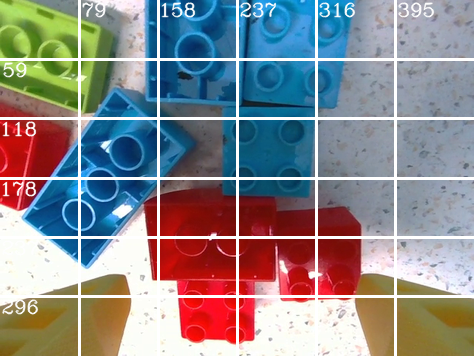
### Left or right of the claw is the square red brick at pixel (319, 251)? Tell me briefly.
Right, no doubt.

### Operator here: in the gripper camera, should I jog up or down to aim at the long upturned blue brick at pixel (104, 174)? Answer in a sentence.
It's up.

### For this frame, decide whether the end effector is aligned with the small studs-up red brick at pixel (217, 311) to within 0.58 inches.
No.

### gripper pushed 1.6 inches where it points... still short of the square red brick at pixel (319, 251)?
No.

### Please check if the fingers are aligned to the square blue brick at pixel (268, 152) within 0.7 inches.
No.

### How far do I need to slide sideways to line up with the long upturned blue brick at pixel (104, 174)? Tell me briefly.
2.1 inches left, approximately.

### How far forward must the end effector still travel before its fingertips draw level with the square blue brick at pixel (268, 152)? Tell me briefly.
Around 1.0 inches to go.

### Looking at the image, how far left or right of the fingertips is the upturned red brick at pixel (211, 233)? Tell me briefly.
Approximately 0.4 inches left.

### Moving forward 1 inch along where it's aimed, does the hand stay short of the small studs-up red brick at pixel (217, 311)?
No.

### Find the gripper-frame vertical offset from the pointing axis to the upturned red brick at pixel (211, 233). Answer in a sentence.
Move 0.3 inches up.

